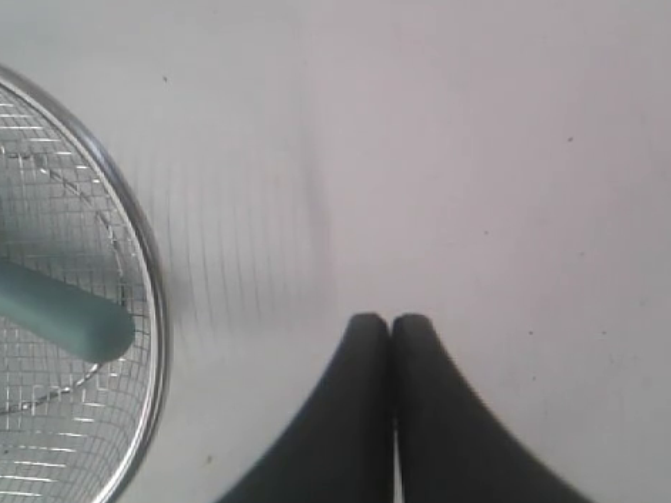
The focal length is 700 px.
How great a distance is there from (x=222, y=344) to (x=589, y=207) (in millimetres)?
156

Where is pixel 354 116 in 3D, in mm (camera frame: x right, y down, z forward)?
(7, -52, 269)

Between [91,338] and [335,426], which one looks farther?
[91,338]

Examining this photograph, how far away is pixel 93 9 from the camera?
28.4 centimetres

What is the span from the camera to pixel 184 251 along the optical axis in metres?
0.294

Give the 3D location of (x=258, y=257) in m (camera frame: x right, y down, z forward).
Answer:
(-0.031, 0.002, 0.287)

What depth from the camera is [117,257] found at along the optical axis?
297 millimetres

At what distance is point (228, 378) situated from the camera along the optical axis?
0.981 ft

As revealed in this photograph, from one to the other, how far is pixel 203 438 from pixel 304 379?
0.052 m

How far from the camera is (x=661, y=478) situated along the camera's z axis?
26.6cm

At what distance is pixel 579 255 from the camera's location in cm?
25.9

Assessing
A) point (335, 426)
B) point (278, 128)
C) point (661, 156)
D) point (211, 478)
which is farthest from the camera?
point (211, 478)

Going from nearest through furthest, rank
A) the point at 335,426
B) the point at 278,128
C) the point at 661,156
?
the point at 335,426 < the point at 661,156 < the point at 278,128

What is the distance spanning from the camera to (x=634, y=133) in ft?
0.810

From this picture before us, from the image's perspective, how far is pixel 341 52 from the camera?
0.871ft

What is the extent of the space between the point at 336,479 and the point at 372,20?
0.217m

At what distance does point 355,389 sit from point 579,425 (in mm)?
203

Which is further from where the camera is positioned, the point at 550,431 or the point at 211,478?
the point at 211,478

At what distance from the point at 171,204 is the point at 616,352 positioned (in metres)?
0.183

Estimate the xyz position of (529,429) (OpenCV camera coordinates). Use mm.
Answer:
(75, 68, 274)

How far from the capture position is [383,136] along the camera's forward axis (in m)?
0.267

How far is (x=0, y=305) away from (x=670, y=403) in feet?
0.840
